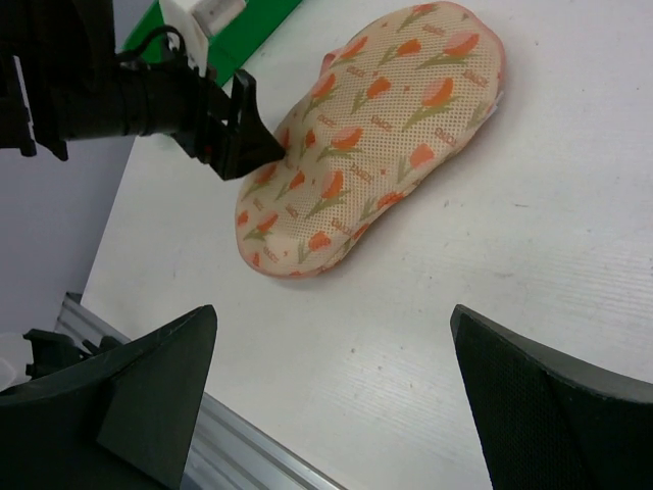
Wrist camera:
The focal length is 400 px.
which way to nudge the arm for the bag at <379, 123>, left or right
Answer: Right, I think.
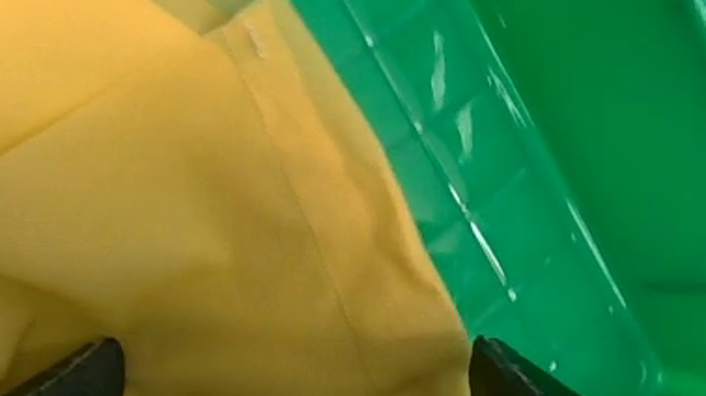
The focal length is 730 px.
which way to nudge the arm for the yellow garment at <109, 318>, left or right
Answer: Left, I think.
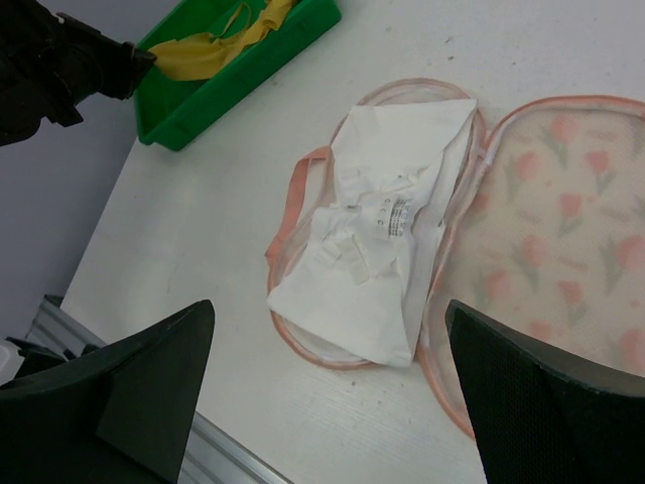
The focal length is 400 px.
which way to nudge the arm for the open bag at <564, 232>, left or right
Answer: Right, I think.
